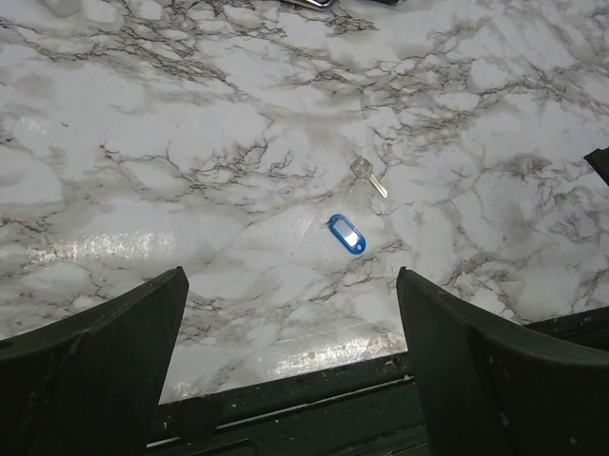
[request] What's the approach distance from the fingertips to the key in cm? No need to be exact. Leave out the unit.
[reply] 23
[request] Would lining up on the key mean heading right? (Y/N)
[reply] Y
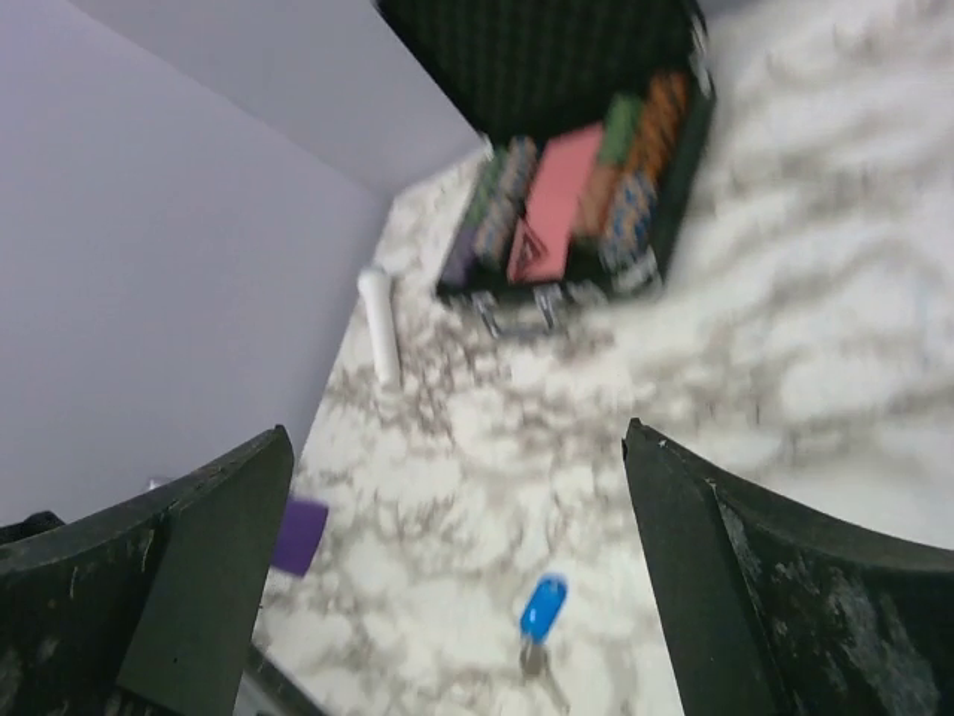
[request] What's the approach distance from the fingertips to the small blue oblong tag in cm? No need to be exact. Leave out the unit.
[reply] 6
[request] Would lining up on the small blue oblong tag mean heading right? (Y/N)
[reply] Y
